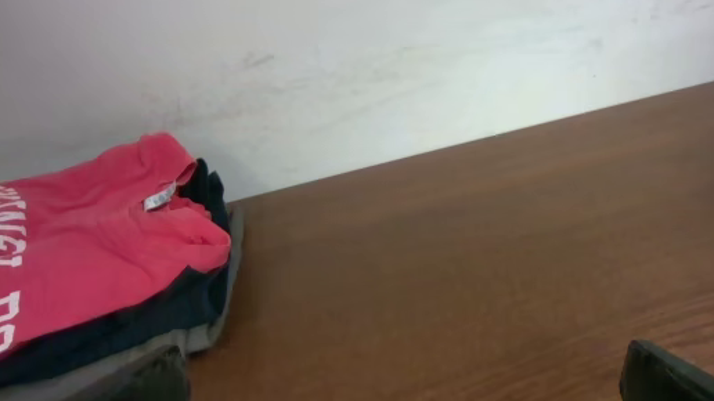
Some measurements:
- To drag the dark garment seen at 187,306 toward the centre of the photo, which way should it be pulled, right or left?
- Right.
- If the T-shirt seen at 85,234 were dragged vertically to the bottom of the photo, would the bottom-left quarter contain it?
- Yes.
